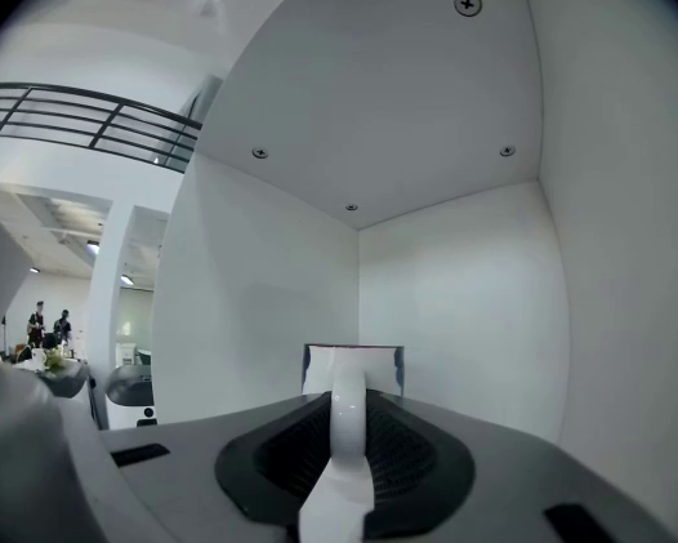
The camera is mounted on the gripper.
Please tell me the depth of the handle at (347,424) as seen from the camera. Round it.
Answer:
About 3in
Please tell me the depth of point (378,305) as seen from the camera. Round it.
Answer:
About 10in
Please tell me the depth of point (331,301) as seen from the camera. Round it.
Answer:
About 10in
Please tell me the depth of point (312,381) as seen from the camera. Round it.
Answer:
About 5in
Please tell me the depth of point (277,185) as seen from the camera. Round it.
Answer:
About 8in
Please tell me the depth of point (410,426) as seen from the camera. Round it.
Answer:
About 2in
